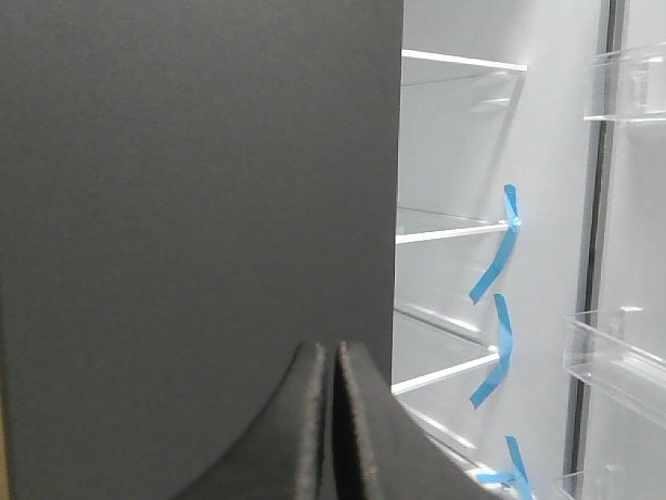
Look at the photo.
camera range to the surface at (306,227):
45.5cm
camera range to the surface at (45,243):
34.1cm
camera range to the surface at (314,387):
9.2cm
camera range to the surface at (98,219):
35.7cm
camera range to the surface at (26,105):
31.7cm
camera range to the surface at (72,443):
38.1cm
